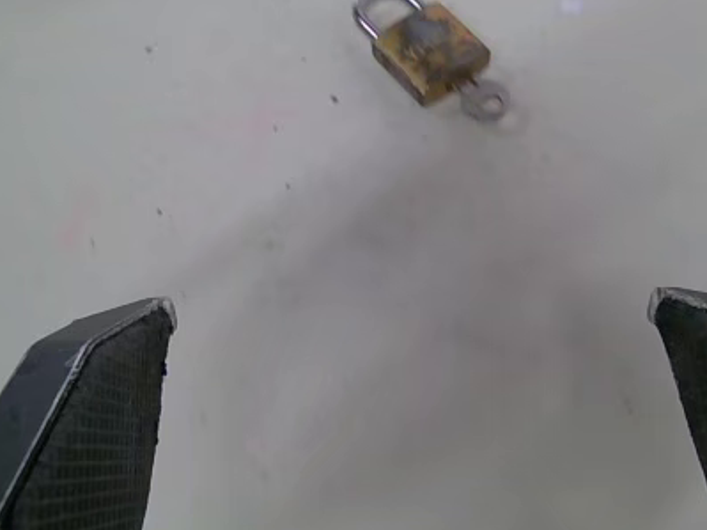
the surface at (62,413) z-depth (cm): 7
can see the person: No.
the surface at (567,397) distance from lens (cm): 14
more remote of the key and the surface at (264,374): key
